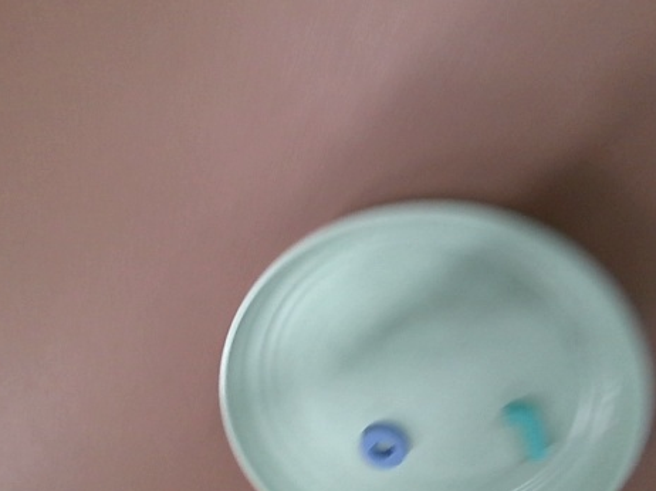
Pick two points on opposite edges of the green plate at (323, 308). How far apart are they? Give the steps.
Real size ≈ 19.7 cm
Edges: (231, 445), (639, 327)
Size in the image = sqrt((639 - 231)^2 + (445 - 327)^2) = 425 px
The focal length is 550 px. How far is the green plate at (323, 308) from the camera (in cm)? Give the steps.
Depth = focal length * real size / size in the image = 550 * 19.7 / 425 = 25.5 cm
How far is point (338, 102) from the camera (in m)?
0.23
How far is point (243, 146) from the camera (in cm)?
24.8
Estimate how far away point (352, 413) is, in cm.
28.7
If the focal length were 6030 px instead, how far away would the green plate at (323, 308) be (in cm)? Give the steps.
Depth = focal length * real size / size in the image = 6030 * 19.7 / 425 = 279.5 cm
